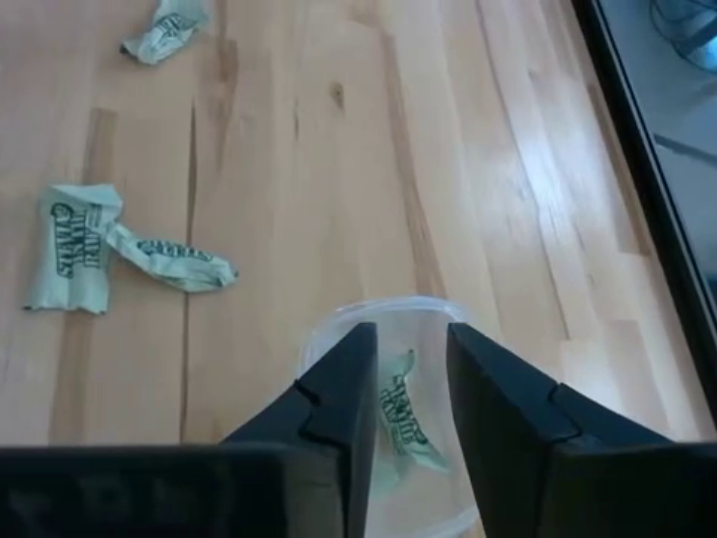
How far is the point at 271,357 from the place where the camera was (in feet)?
0.715

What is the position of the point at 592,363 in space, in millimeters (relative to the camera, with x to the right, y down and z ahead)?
(148, 60, 303)

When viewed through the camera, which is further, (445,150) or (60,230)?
(445,150)

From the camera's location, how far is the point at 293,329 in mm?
227

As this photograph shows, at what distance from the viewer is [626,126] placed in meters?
0.418

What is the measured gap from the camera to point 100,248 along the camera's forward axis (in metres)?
0.199

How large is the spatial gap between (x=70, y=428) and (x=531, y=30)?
0.446m

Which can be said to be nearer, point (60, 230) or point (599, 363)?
point (60, 230)

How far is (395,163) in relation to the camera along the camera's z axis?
294 millimetres

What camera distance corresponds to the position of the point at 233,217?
0.236 meters

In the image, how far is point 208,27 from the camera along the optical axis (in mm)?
271

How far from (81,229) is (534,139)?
0.307 m

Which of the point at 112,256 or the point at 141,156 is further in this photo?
the point at 141,156

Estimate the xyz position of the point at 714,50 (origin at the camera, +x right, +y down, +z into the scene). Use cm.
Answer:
(210.1, -129.0, 276.5)

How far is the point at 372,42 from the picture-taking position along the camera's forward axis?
1.069 ft

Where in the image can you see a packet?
[404,414]

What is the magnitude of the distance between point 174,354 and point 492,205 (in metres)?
0.215

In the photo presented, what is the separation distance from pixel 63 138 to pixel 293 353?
0.450ft
